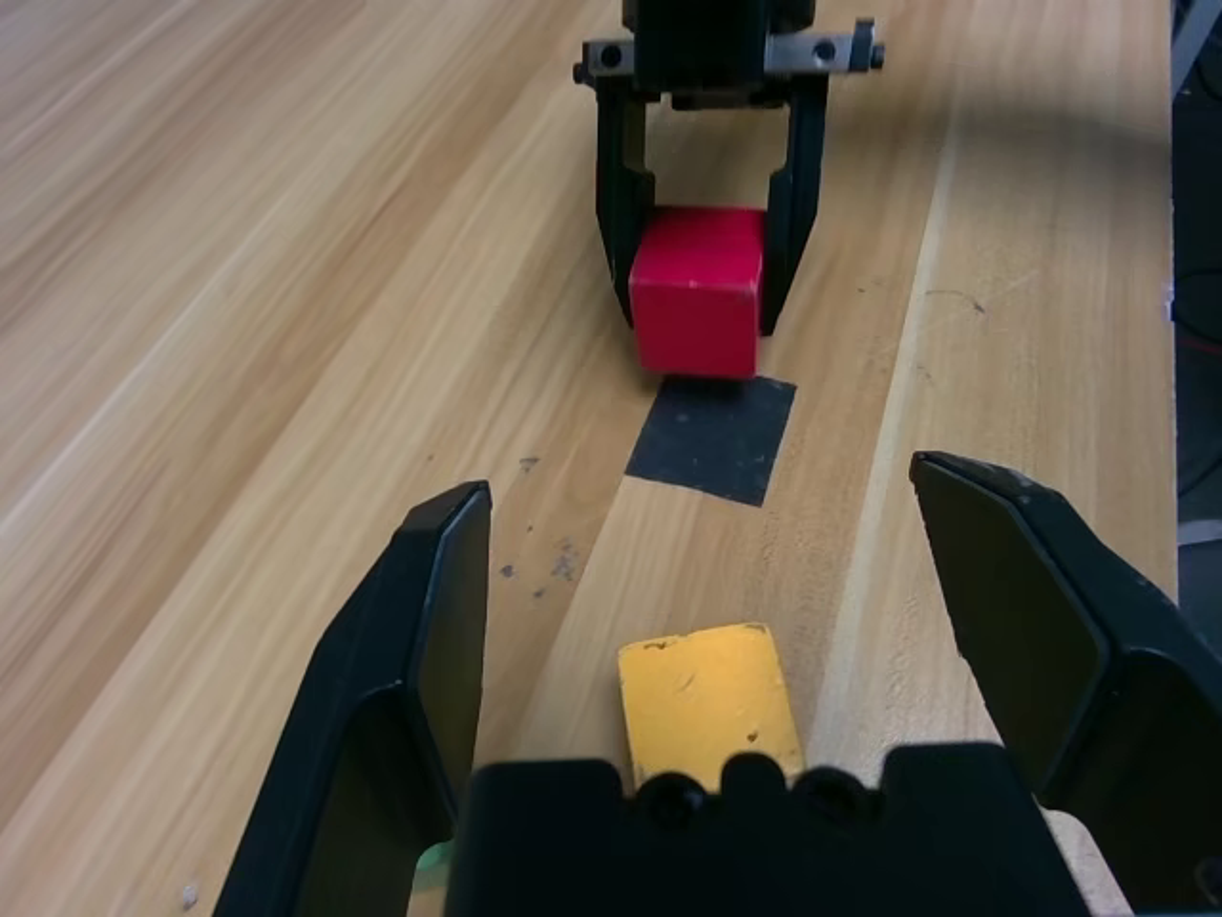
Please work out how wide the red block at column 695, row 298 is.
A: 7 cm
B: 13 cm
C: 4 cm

C: 4 cm

